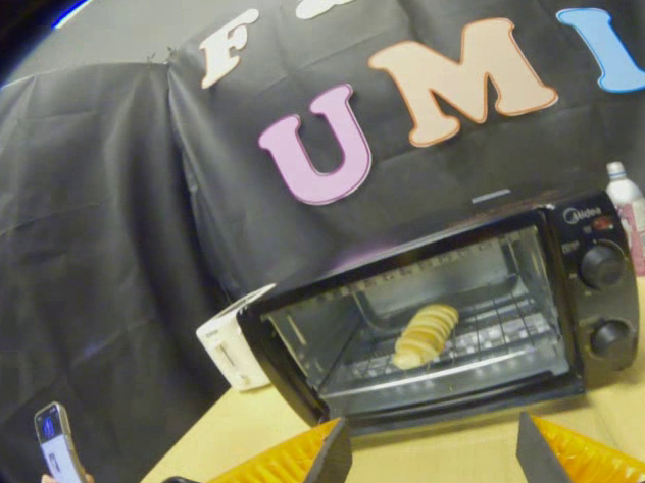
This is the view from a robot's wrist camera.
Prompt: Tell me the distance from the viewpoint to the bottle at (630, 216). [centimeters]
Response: 32.6 cm

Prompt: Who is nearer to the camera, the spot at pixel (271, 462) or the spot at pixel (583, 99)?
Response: the spot at pixel (271, 462)

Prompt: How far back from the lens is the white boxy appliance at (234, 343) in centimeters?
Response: 60.1 cm

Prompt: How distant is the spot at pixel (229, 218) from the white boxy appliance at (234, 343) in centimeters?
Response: 55.9 cm

